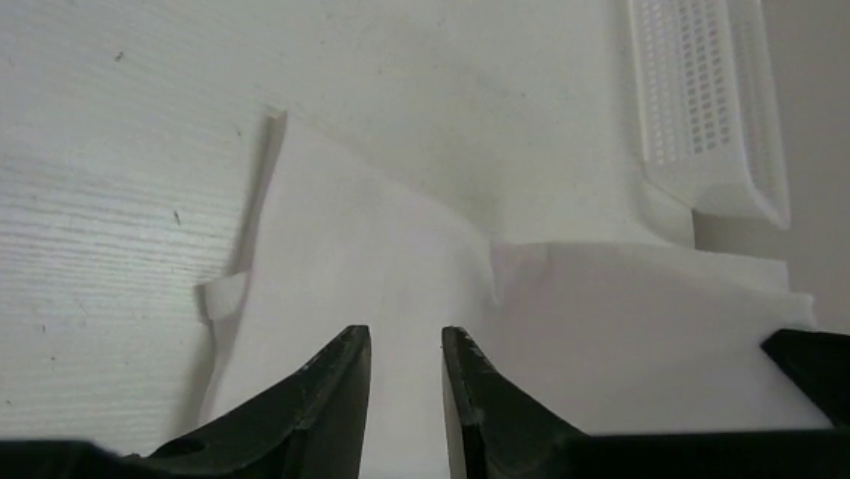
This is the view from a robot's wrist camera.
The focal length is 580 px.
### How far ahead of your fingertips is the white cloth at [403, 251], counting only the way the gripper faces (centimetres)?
13.8

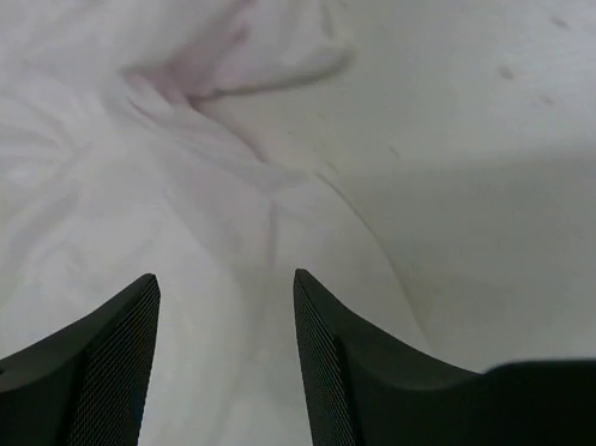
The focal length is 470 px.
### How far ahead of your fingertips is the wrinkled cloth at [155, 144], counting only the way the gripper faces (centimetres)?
10.0

